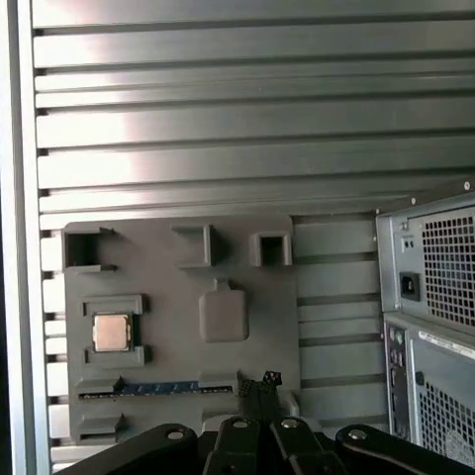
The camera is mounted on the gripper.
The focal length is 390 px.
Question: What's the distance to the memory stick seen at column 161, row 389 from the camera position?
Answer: 35.7 centimetres.

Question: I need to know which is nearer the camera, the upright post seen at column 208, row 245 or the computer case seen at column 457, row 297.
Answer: The computer case.

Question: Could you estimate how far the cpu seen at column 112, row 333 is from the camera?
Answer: 35.7 centimetres.

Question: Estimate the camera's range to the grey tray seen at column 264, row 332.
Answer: 37.4 centimetres.

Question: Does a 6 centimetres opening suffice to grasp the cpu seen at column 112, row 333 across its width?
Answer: Yes.

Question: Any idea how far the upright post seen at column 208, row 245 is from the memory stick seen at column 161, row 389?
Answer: 14.0 centimetres.

